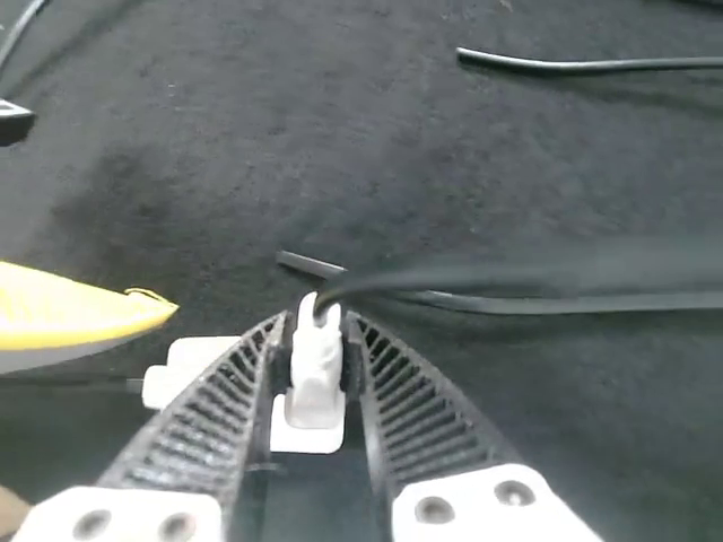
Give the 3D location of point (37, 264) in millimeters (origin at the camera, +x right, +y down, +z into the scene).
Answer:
(-115, 0, 187)

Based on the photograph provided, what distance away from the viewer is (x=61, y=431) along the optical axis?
0.555ft

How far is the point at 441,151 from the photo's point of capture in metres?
0.165

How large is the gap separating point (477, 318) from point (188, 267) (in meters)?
0.097

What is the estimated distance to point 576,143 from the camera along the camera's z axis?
0.156m

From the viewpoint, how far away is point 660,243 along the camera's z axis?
0.468 ft

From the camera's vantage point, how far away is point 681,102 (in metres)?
0.152

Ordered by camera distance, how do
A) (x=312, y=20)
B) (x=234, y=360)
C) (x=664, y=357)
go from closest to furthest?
(x=234, y=360)
(x=664, y=357)
(x=312, y=20)

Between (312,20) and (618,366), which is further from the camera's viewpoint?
(312,20)

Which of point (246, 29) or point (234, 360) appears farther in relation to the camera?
point (246, 29)

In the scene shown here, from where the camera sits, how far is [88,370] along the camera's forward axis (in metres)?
0.172

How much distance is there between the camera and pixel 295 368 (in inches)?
4.74

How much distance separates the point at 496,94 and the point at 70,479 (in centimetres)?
18.4

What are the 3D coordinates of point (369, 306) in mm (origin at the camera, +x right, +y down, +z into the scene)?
(5, 13, 157)

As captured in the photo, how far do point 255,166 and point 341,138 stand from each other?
1.24 inches

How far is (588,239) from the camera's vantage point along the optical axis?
0.148 m

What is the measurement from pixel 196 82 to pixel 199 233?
0.060 metres

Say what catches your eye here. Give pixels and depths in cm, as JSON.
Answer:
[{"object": "held plug", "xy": [308, 379], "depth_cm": 12.1}]
